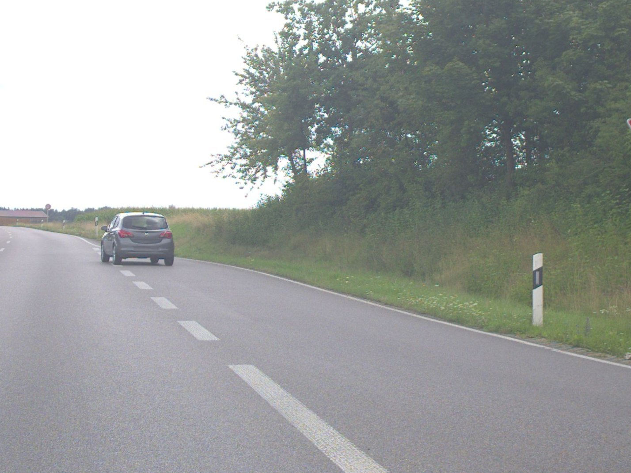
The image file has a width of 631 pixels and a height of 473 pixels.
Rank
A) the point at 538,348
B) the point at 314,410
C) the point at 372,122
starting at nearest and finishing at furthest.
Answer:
the point at 314,410 < the point at 538,348 < the point at 372,122

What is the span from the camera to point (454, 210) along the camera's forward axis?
44.4m

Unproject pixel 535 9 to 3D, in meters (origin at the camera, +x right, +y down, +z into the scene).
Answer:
(5.93, -6.10, 40.95)

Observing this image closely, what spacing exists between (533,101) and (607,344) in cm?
2370

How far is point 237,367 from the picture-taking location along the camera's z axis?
48.4 feet

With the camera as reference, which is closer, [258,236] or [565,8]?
[565,8]

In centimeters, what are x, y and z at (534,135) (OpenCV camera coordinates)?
(619, -283, 4303)

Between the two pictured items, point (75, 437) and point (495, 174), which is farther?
point (495, 174)

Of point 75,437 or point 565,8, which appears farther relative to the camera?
point 565,8

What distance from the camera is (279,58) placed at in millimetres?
59968

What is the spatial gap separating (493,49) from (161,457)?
108ft

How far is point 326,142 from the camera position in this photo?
62.3 meters

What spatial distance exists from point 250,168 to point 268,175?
0.89 meters

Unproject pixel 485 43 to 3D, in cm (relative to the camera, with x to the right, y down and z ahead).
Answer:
(464, -524, 4139)

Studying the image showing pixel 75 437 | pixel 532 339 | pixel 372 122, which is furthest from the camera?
pixel 372 122

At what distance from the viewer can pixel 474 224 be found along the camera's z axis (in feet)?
130

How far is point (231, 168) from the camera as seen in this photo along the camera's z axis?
61.5 m

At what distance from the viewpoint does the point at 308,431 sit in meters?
10.5

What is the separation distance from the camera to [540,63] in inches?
1839

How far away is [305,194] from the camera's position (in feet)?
179

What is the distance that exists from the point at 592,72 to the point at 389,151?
10226 millimetres

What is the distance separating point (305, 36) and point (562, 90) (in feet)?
60.1

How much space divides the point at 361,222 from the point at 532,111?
353 inches
